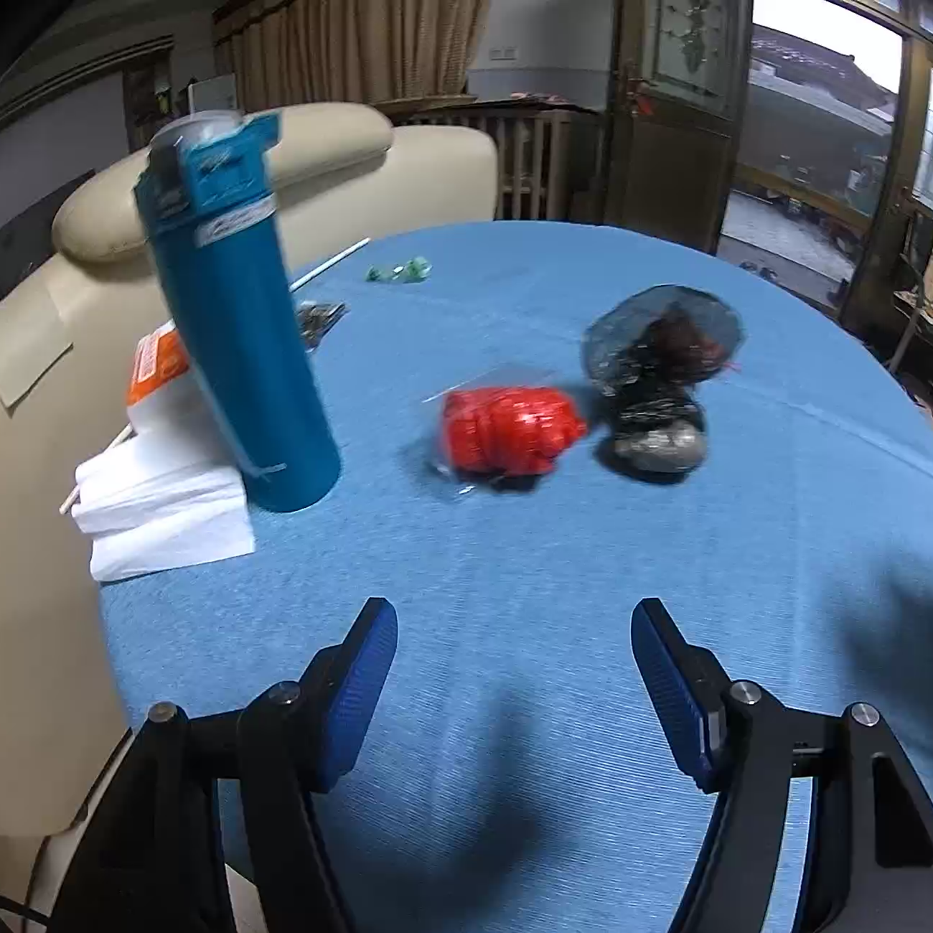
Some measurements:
Question: To line the teal bottle at (240, 324) up vertically with the red crumpled wrapper in the picture, must the teal bottle at (240, 324) slide to the left?
Options: yes | no
Answer: no

Question: To grab the teal bottle at (240, 324), should the gripper move toward the left or right side of the image?
Options: right | left
Answer: left

